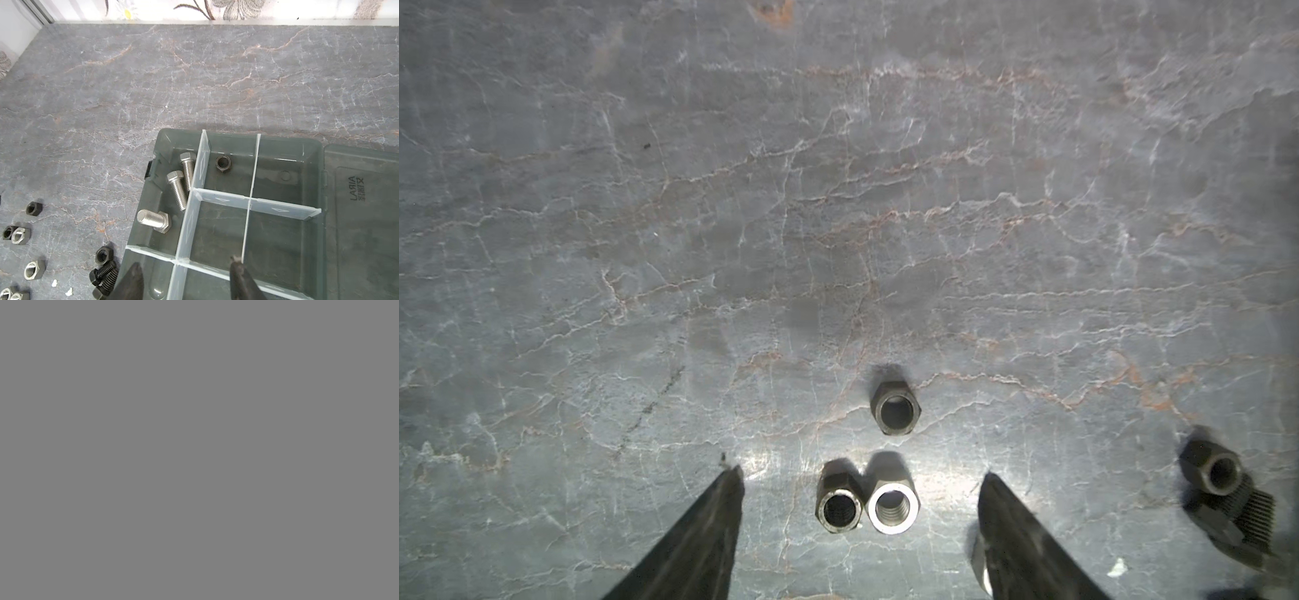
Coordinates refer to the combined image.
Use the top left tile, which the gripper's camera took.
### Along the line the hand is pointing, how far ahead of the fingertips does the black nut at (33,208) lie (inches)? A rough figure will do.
8

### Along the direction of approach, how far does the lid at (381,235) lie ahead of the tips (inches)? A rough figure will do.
4

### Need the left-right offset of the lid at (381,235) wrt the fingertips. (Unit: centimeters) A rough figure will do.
21 right

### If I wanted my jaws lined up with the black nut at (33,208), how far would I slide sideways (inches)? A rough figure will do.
10 left

